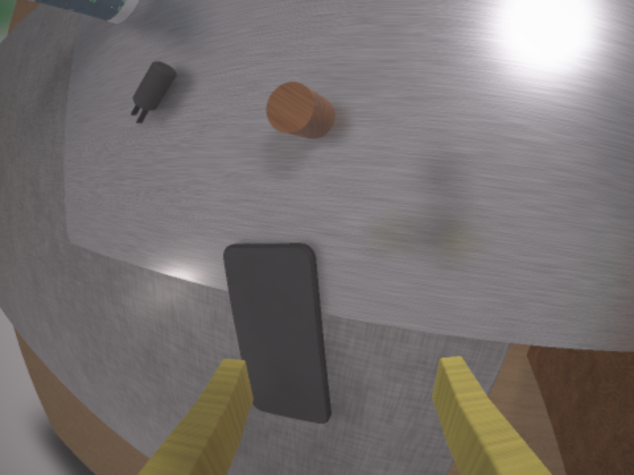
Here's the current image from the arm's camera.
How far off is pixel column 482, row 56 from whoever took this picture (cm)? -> Looks like 15.6 cm.
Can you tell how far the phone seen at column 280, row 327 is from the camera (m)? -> 0.233 m, roughly.
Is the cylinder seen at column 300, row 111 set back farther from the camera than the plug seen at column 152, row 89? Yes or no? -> No.
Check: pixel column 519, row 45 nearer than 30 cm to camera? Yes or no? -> Yes.
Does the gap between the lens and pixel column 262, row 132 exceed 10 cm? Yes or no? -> Yes.
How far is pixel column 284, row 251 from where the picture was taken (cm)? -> 21.9 cm.
